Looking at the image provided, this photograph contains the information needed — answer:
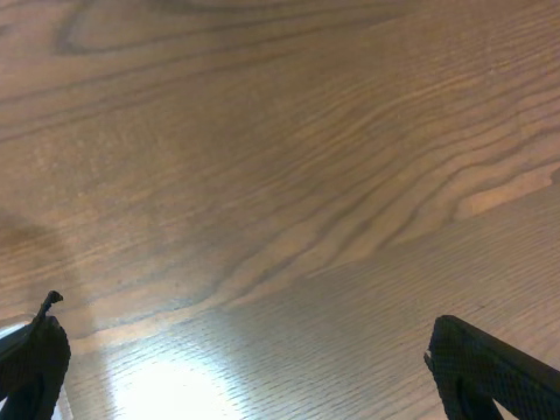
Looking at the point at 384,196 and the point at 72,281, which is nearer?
the point at 72,281

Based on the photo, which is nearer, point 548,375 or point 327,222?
point 548,375

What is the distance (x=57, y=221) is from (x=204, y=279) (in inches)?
5.29

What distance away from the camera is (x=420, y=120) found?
1.165ft

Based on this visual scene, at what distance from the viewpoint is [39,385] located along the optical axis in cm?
8.1

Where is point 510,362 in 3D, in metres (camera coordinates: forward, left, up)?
(0.074, -0.043, -0.028)

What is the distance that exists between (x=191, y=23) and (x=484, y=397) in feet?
1.094

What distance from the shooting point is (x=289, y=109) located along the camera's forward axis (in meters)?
0.335

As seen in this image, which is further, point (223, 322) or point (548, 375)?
point (223, 322)

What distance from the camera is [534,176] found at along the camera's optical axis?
0.374 meters

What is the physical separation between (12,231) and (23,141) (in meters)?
0.077

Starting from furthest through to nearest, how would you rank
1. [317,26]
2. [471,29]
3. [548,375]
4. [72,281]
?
1. [471,29]
2. [317,26]
3. [72,281]
4. [548,375]

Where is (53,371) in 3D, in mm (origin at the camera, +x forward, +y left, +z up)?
(86, 54, -39)

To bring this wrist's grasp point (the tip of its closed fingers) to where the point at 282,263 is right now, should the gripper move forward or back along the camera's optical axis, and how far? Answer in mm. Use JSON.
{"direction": "forward", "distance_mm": 241}

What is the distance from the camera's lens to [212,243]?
1.068 feet

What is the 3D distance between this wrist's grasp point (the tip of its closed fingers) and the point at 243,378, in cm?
26.3

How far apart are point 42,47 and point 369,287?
0.352 metres

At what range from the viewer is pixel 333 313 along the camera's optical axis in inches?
13.50

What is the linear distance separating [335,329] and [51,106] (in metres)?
0.313

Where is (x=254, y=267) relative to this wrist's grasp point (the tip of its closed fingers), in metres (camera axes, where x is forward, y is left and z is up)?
(0.237, 0.013, -0.016)

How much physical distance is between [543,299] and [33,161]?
47.6 cm

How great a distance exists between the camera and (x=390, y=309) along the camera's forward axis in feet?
1.153

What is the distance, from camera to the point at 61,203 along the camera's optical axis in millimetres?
304

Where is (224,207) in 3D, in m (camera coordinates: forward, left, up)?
(0.327, 0.049, 0.003)

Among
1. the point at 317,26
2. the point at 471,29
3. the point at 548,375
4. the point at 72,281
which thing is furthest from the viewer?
the point at 471,29

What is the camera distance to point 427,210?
357 mm

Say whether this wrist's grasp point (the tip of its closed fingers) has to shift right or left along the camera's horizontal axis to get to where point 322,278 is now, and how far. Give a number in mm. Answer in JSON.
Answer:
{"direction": "right", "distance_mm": 46}
